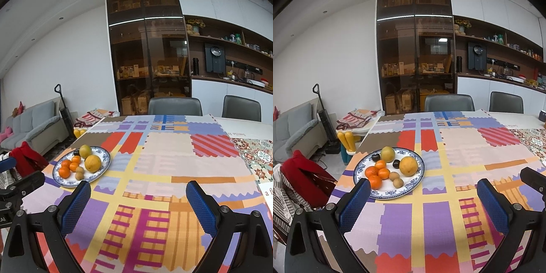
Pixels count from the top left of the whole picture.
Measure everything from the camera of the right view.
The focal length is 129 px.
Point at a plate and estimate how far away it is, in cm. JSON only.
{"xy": [413, 186], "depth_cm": 31.4}
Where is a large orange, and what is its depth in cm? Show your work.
Location: (408, 165)
Edge pixels: (408, 156), (408, 176)
Size in pixels = 176 − 156 = 20 px
Actual size ≈ 5.4 cm
Distance = focal length × actual size / size in pixels = 129 × 5.4 / 20 = 34.8 cm
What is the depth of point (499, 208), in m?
0.067
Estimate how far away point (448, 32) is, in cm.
104.2
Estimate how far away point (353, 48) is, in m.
1.232
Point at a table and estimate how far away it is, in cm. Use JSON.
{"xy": [467, 151], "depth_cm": 45.8}
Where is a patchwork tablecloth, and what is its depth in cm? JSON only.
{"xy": [446, 220], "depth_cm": 24.3}
